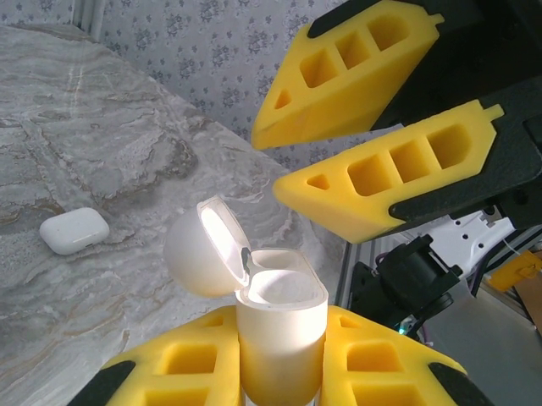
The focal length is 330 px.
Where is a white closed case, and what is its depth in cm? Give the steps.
Location: (74, 230)
Edge pixels: (66, 212), (82, 249)
Apparent size = sqrt((82 - 66)**2 + (249 - 212)**2) = 40 px
Actual size ~ 4.3 cm
Distance = focal length * actual size / apparent size = 330 * 4.3 / 40 = 35.5 cm
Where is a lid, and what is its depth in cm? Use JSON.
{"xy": [199, 258], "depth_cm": 6.7}
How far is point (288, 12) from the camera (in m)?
0.619
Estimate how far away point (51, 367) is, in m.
0.262
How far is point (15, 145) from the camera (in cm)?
39.6
